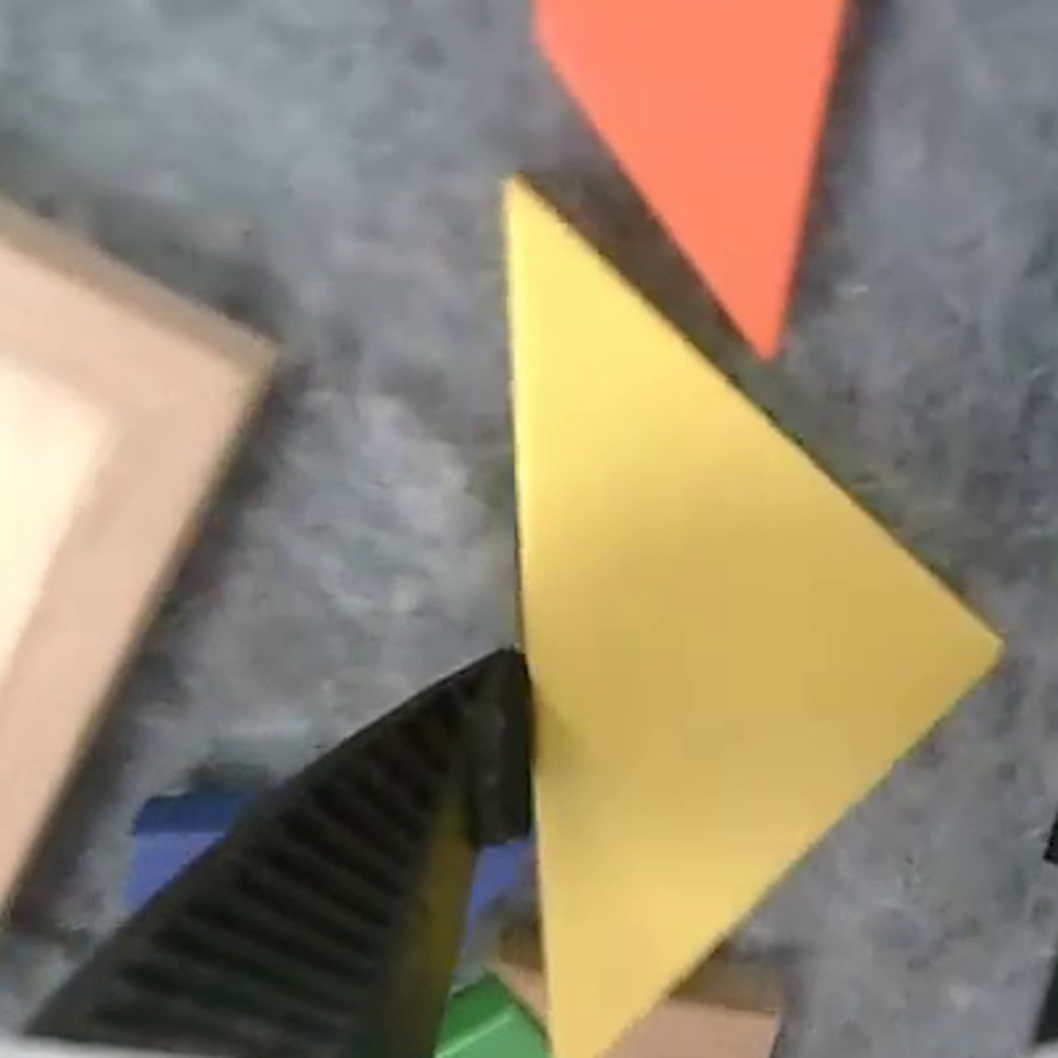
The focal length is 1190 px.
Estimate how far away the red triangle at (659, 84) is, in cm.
10.8
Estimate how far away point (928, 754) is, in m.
0.14
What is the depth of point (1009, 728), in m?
0.14
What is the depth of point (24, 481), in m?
0.12
